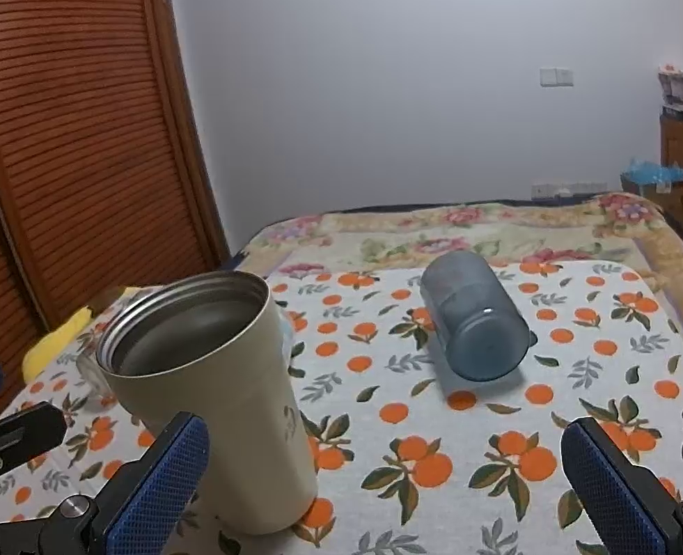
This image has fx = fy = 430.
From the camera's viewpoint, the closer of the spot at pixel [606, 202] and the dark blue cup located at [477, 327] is the dark blue cup located at [477, 327].
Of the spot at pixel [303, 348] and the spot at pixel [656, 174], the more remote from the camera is the spot at pixel [656, 174].
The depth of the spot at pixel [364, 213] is 1.5 metres.
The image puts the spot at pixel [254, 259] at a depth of 1.3 metres.
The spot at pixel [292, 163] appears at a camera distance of 2.4 metres.
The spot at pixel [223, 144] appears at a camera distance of 2.4 metres.
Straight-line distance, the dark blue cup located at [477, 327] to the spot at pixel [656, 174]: 1.9 metres.
